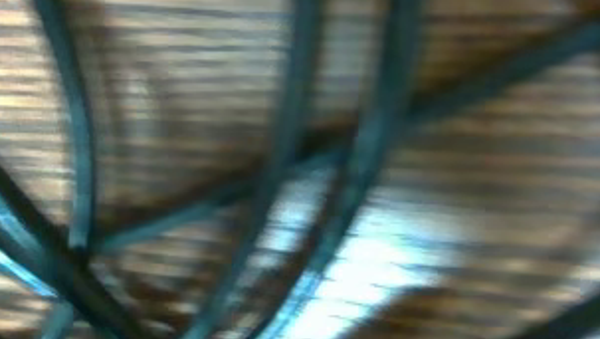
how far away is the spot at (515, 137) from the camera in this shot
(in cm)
9
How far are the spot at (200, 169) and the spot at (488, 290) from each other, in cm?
5
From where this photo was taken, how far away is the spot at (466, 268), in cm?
9
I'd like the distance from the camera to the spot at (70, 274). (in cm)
10
